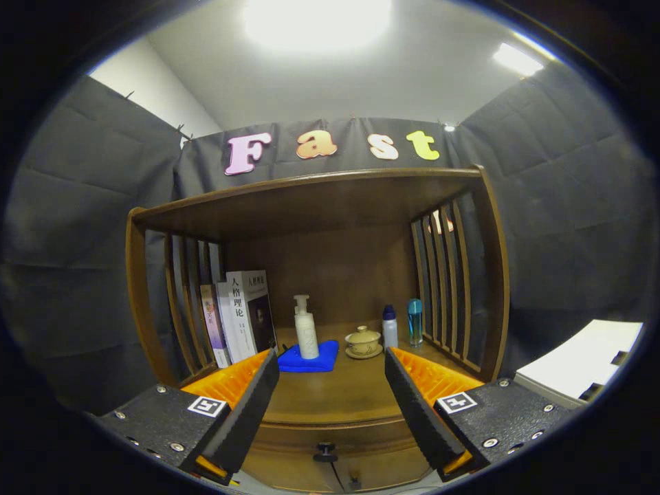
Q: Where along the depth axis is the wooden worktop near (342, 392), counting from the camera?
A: The distance between the camera and the wooden worktop near (342, 392) comes out to 0.318m.
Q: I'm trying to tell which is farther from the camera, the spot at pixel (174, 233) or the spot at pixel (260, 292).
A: Of the spot at pixel (174, 233) and the spot at pixel (260, 292), the one with the larger depth is the spot at pixel (260, 292).
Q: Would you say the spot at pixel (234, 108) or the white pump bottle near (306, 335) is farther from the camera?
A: Of the spot at pixel (234, 108) and the white pump bottle near (306, 335), the one with the larger depth is the spot at pixel (234, 108).
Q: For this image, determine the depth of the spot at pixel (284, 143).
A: The spot at pixel (284, 143) appears at a camera distance of 1.132m.
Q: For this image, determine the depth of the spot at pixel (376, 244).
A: Along the camera's viewing axis, the spot at pixel (376, 244) is 0.599m out.
